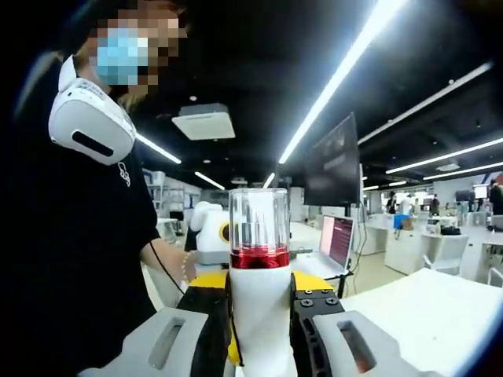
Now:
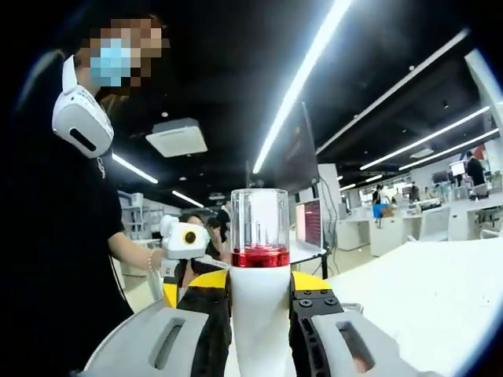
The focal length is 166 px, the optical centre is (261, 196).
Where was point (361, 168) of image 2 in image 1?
[386, 172]
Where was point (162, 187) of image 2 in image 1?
[184, 167]
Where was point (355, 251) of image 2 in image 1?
[370, 258]
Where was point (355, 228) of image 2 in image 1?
[374, 235]
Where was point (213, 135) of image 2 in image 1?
[242, 122]
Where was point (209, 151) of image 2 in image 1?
[237, 137]
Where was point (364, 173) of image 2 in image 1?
[389, 177]
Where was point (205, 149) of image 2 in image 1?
[233, 136]
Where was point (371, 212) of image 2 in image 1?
[391, 221]
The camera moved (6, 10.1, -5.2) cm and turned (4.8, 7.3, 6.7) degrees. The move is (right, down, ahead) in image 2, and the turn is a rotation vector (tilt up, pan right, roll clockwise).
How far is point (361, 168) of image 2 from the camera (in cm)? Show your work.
Match in image 1: (386, 172)
Lens distortion: too large to triangulate
Estimated depth ≈ 535.3 cm
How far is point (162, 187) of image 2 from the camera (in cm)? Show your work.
Match in image 1: (184, 167)
Lens distortion: too large to triangulate
Estimated depth ≈ 527.2 cm
